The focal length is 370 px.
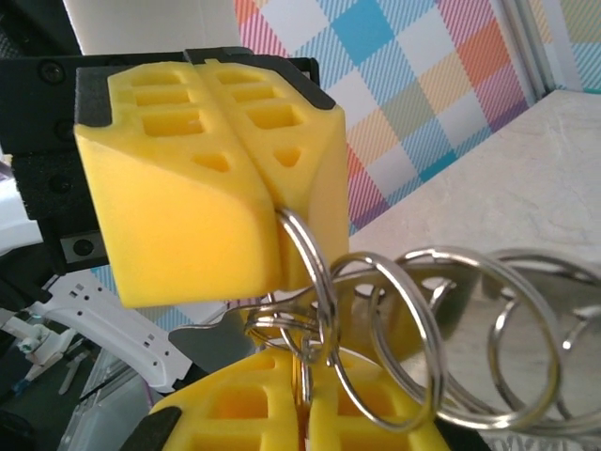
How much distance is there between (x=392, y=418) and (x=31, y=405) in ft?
14.075

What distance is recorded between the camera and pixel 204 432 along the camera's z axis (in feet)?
0.193

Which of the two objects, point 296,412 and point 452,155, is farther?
point 452,155

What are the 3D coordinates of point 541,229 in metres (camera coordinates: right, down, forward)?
(0.327, 0.004, 0.488)

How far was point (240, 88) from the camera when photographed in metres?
0.081

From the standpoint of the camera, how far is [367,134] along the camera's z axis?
733mm

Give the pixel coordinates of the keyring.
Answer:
(319, 315)

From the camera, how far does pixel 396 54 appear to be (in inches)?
26.64

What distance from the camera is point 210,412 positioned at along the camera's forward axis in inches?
2.62

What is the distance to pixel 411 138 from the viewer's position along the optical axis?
0.753m

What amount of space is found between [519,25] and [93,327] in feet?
2.770

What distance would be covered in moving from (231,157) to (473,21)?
2.606 ft

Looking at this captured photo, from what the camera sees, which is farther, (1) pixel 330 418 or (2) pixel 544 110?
(2) pixel 544 110

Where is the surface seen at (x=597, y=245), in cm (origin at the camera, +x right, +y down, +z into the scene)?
(35.2, 2.2, 42.6)

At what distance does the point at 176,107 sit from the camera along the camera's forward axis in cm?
6.9

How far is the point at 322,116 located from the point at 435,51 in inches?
28.80

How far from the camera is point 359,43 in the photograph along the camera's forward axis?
2.160ft

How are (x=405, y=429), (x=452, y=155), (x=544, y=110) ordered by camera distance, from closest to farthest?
1. (x=405, y=429)
2. (x=544, y=110)
3. (x=452, y=155)
